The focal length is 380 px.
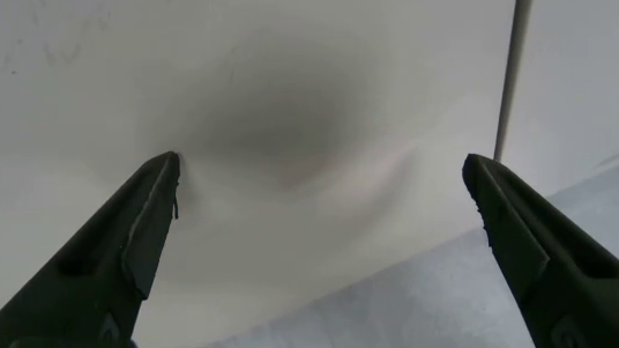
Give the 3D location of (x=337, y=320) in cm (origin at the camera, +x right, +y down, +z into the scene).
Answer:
(4.4, 23.3, 60.1)

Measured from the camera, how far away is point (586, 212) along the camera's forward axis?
515mm

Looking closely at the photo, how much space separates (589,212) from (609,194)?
3.4 cm

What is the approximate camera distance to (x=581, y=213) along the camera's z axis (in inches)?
20.34

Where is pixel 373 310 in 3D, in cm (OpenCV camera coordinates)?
(9.8, 20.9, 58.4)

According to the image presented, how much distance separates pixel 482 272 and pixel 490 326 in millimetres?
72

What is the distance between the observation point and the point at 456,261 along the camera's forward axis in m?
0.56

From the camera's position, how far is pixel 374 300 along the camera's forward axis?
587 mm

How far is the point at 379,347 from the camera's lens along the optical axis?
1.861 ft

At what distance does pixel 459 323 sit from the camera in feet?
1.75

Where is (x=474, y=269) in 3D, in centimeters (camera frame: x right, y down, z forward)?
(23.4, 13.6, 54.4)

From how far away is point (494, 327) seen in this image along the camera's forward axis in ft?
1.69

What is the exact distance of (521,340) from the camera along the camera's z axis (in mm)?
502

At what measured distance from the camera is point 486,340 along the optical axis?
51.6 centimetres
